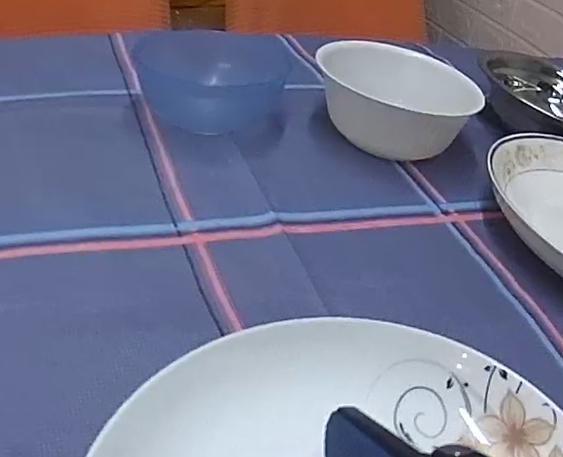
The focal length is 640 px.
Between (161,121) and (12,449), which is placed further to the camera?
(161,121)

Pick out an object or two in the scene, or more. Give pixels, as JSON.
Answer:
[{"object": "steel dish", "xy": [557, 108]}, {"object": "translucent blue plastic bowl", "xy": [212, 82]}, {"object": "plain white bowl", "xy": [399, 101]}]

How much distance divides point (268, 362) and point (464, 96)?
281 millimetres

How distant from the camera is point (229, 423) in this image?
0.194 meters

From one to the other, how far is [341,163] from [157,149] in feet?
0.364

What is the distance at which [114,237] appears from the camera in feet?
0.953

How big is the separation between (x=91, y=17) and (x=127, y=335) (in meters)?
0.719

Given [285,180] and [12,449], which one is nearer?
[12,449]

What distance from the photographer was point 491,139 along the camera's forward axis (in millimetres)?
463

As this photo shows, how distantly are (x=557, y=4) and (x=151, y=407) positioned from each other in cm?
100.2

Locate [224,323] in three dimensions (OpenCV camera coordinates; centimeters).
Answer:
(-2.3, 3.9, 25.8)

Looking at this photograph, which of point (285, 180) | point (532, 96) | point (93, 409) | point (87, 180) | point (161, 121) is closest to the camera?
point (93, 409)

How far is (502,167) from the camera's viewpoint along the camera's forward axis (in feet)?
1.247

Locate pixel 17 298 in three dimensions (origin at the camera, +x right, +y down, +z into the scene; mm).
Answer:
(-109, 29, 247)

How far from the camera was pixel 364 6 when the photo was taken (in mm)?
1025

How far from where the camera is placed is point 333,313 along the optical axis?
0.908 ft

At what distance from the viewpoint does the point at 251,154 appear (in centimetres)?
37.8

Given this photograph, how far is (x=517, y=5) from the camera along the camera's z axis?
3.359 feet
